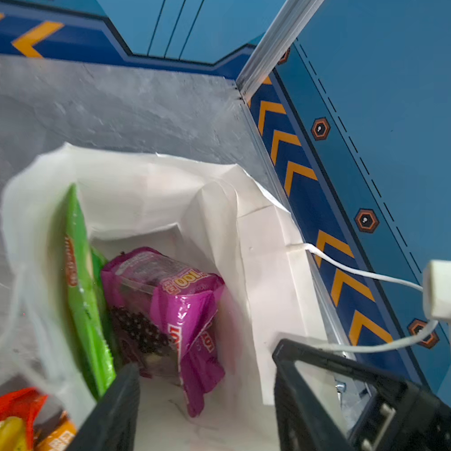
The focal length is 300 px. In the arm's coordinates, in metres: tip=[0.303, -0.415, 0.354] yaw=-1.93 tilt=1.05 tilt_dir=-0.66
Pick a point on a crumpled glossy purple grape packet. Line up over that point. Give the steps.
Crumpled glossy purple grape packet: pixel (166, 312)
Going straight down, the gripper lands at: (73, 390)
Gap right in the image ~ 0.046 m
Gap up in the image ~ 0.056 m
Image right, in the arm's axes = (cos(yaw), sin(yaw)) = (cos(-1.93), sin(-1.93)) = (-0.352, -0.936)
Image up, in the arm's axes = (-sin(yaw), cos(yaw)) = (0.936, -0.352)
Move = gap right * image right + gap up * image up = 0.046 * (-0.352, -0.936) + 0.056 * (0.936, -0.352) = (0.036, -0.063) m
Target = tip + move = (0.303, -0.415) + (0.036, -0.063) = (0.339, -0.478) m
Distance to move = sqrt(0.036**2 + (-0.063)**2) = 0.073 m
Already lined up (within 0.02 m)? 0.073 >= 0.02, so no
